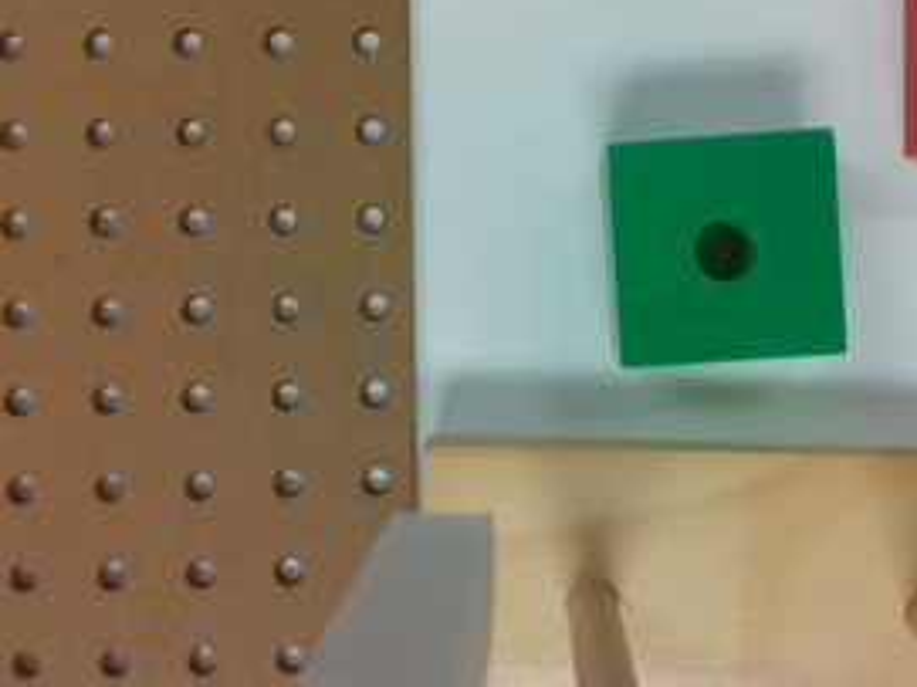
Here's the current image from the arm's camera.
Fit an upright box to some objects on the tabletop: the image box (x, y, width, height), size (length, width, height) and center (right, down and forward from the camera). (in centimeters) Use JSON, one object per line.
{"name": "green block with hole", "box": [609, 129, 237, 236], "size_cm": [6.0, 5.9, 2.9], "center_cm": [7.2, -2.6, 28.3]}

